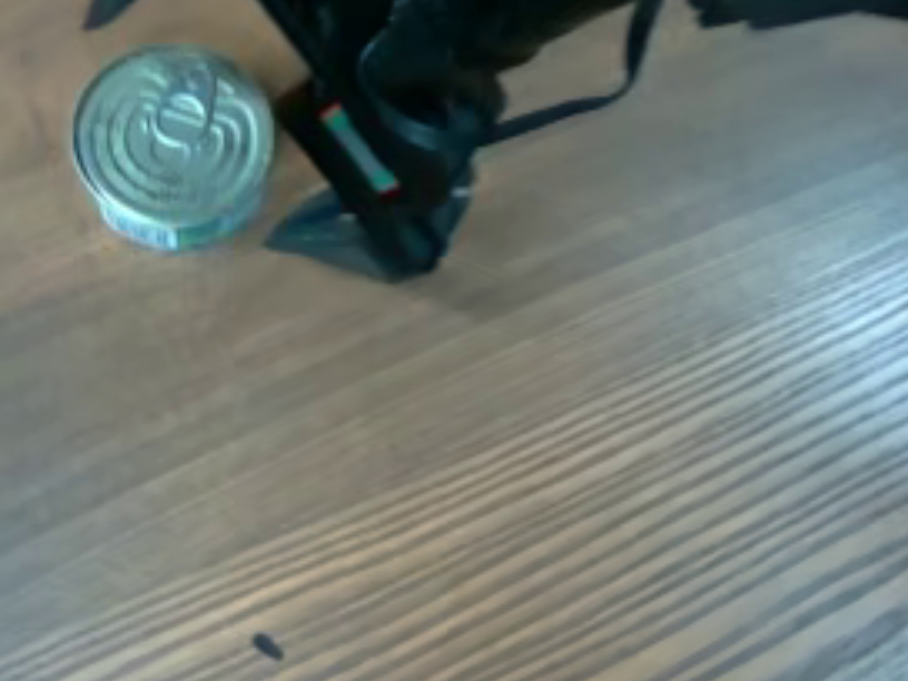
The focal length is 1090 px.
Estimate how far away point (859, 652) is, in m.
0.439
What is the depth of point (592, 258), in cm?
46.3
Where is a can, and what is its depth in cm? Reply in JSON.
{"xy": [175, 148], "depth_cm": 41.1}
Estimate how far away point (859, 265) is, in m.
0.487
